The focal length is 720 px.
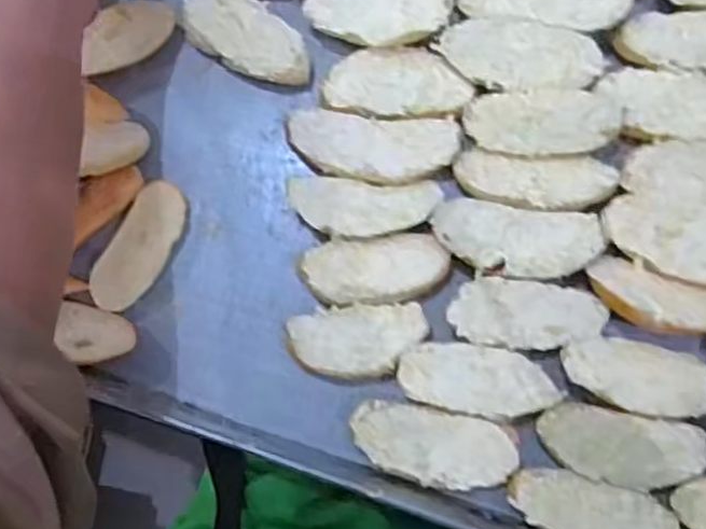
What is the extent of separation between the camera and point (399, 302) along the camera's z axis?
42.1 cm

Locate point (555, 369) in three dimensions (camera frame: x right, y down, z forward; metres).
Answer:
(0.111, 0.058, 0.403)

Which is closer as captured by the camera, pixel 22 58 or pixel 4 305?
pixel 4 305

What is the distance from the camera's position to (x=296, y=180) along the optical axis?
43.2cm

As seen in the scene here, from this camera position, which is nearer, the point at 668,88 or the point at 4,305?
the point at 4,305

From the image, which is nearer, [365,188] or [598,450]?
[598,450]

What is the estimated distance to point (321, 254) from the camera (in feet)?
1.41

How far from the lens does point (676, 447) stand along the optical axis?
0.39 metres

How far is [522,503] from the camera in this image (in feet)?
1.29

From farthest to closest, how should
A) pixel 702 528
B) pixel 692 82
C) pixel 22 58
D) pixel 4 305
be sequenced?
1. pixel 692 82
2. pixel 702 528
3. pixel 22 58
4. pixel 4 305

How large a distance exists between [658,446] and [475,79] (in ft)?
0.75

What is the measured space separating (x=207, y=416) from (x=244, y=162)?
0.531 ft

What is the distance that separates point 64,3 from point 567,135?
278mm

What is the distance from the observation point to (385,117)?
1.435 ft

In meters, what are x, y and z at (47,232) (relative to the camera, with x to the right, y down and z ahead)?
(-0.134, -0.014, 0.307)

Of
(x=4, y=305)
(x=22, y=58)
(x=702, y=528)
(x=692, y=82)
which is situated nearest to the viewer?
(x=4, y=305)

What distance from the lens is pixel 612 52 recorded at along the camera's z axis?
439 mm

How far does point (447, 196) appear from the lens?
42.7 cm

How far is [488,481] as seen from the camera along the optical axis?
401 mm

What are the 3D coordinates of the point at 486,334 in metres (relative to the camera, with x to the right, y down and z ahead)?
(0.075, 0.040, 0.410)

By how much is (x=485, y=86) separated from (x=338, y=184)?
0.10 m

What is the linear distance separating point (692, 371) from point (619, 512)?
0.09 metres

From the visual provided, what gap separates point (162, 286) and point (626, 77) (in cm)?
30.2
